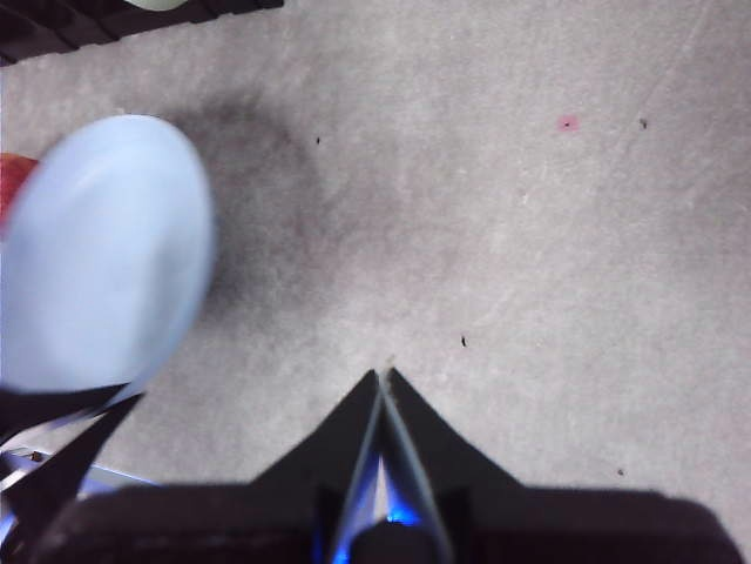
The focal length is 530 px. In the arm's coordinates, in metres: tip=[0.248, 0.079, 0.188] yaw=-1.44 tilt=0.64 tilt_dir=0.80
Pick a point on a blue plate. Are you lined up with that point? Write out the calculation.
Blue plate: pixel (101, 253)
Spot straight below the gripper: (517, 362)
Offset right in the picture: about -0.255 m
Offset up in the picture: about 0.067 m
Picture right, in the arm's axes = (cos(yaw), sin(yaw)) = (cos(-1.44), sin(-1.44)) = (0.130, -0.991)
Picture up, in the arm's axes = (-sin(yaw), cos(yaw)) = (0.991, 0.130)
Move = offset right * picture right + offset up * picture up = -0.255 * (0.130, -0.991) + 0.067 * (0.991, 0.130) = (0.033, 0.261) m
Target = tip + move = (0.248, 0.079) + (0.033, 0.261) = (0.281, 0.340) m
Distance to move = sqrt(0.033^2 + 0.261^2) = 0.263 m
Lined up (within 0.02 m)? 0.263 >= 0.02, so no
